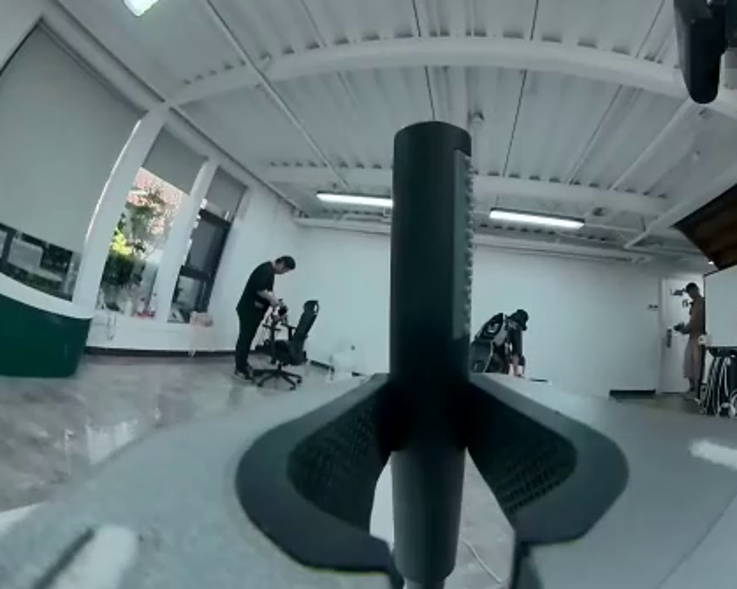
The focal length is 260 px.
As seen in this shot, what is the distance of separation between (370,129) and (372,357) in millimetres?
3195

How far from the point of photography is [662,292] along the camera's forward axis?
2.750 m

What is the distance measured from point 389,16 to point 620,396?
208.71 inches

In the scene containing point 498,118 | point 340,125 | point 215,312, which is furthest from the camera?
point 215,312

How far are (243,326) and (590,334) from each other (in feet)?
15.613

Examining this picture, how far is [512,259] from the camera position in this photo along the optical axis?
12.032 feet

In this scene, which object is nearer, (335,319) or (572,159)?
(572,159)

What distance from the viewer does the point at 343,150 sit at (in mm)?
2802

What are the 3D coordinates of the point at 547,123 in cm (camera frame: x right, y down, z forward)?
(142.3, -135.8, 153.1)

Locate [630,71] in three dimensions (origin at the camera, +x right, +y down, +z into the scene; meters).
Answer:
(1.423, -1.205, 0.679)

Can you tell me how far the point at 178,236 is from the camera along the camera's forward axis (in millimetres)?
2953

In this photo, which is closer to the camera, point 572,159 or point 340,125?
point 572,159

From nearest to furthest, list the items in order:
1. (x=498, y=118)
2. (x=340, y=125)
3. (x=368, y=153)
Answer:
(x=498, y=118) → (x=340, y=125) → (x=368, y=153)

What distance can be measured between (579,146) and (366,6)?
2076mm

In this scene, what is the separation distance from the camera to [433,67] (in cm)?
139.0

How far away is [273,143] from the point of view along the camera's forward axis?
2942mm

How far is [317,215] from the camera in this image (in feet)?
15.296

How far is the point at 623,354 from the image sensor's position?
9.758 feet

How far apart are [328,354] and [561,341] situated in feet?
11.927

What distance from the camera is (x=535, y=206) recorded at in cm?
290.0

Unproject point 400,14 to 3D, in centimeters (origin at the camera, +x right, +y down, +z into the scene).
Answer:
(10.6, -164.5, 104.1)

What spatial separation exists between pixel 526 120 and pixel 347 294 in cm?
349.8
